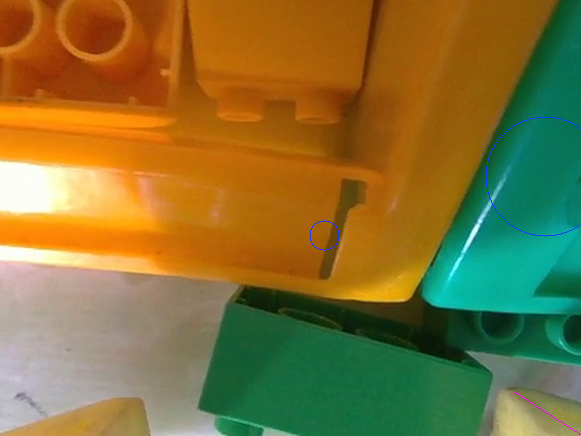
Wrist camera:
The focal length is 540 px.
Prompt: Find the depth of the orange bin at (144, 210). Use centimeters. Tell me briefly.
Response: The orange bin at (144, 210) sits 8.0 cm from the camera.

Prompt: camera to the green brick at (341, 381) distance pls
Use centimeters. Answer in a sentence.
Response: From the lens, the green brick at (341, 381) is about 9.1 cm away.

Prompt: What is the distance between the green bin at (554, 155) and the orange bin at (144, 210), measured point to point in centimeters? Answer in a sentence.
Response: The estimated distance from the orange bin at (144, 210) to the green bin at (554, 155) is 5.6 cm.

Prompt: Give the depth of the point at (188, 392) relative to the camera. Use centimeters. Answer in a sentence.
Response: Seen from the camera, the point at (188, 392) lies at a depth of 12.2 cm.

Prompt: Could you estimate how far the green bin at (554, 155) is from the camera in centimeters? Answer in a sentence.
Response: The range from the camera to the green bin at (554, 155) is 6.1 cm.

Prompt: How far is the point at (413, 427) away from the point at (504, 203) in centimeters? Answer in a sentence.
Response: The direct distance between the point at (413, 427) and the point at (504, 203) works out to 4.5 cm.

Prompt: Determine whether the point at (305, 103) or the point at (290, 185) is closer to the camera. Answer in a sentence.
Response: Of the two, the point at (305, 103) and the point at (290, 185), the one nearest the camera is the point at (290, 185).

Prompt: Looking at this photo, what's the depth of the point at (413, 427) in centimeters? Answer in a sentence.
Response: Measured from the camera, the point at (413, 427) is 9.1 cm away.

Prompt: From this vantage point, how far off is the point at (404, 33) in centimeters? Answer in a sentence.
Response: Looking through the camera, the point at (404, 33) is about 7.1 cm away.

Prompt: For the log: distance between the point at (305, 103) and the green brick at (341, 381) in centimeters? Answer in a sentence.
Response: distance from the point at (305, 103) to the green brick at (341, 381) is roughly 5.2 cm

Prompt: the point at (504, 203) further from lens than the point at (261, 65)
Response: No

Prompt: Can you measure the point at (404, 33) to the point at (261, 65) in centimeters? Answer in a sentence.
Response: From the point at (404, 33) to the point at (261, 65) it is 3.3 cm.

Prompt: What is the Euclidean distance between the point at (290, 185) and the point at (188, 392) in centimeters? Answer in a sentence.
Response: Measured in 3D, the distance from the point at (290, 185) to the point at (188, 392) is 6.9 cm.

